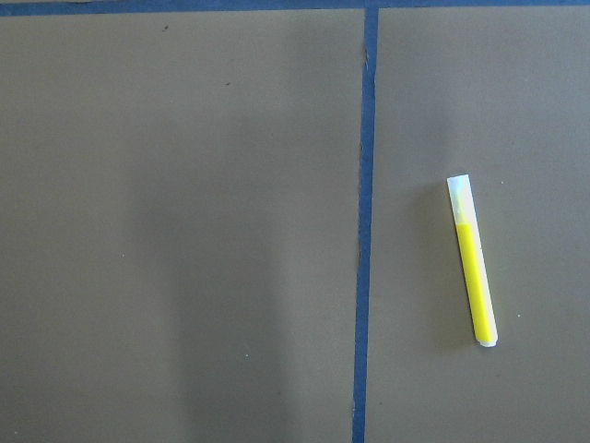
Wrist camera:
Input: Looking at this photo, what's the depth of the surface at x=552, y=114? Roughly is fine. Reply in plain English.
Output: Roughly 32 cm.
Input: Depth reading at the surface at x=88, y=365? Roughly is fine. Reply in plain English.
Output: Around 36 cm.
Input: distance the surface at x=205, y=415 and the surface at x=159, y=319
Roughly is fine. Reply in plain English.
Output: I'd say 9 cm.
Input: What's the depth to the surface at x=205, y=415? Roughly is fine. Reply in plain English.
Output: I'd say 36 cm.
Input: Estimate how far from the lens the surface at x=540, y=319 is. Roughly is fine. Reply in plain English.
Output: Depth: 33 cm.
